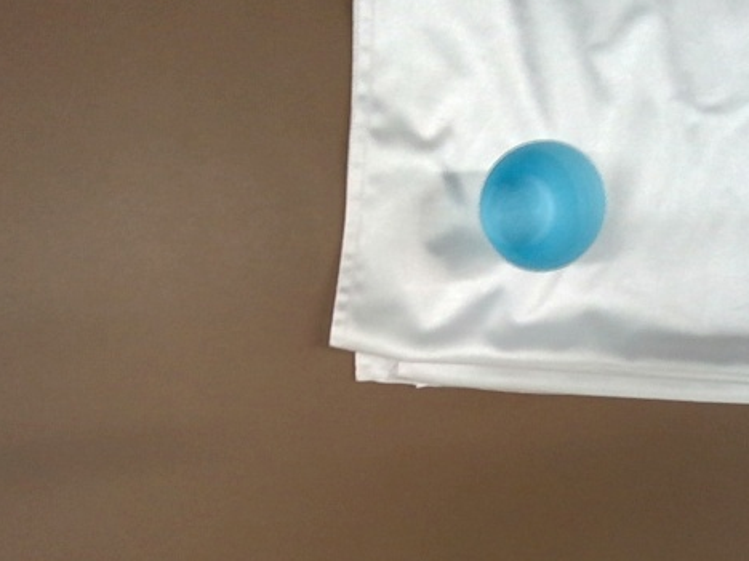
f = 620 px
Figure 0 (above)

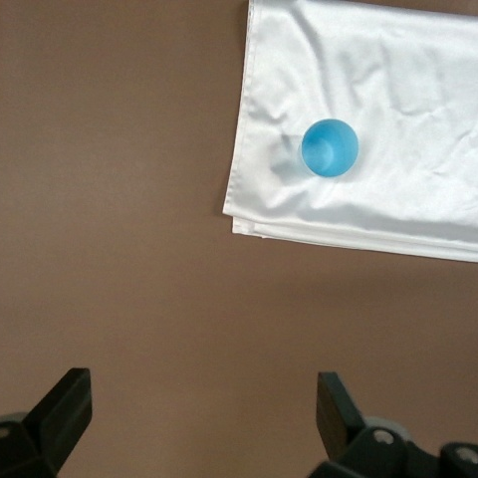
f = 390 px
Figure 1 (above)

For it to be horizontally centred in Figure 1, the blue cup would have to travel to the left.
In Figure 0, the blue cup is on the right.
